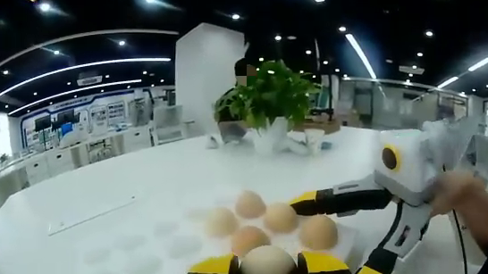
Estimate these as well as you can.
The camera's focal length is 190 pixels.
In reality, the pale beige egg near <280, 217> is 39 mm wide.
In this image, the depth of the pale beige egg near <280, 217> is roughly 214 mm.
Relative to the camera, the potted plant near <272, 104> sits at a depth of 606 mm.
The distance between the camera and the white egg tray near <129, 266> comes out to 139 mm.
